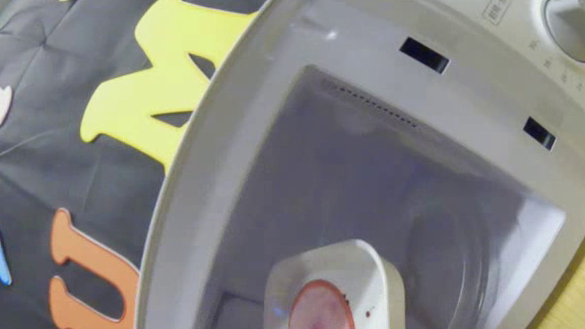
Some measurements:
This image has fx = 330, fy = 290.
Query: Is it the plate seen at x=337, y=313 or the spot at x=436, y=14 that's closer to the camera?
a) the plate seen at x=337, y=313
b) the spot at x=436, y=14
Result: b
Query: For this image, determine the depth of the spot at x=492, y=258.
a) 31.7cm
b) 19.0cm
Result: b
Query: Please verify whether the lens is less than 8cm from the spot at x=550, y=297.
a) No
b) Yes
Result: a
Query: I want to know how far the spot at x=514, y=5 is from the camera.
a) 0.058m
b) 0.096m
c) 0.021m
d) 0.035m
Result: b
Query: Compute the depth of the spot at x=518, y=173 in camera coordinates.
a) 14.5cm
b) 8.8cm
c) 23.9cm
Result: a
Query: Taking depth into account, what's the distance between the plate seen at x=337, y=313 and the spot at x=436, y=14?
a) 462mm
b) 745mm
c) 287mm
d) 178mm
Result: d
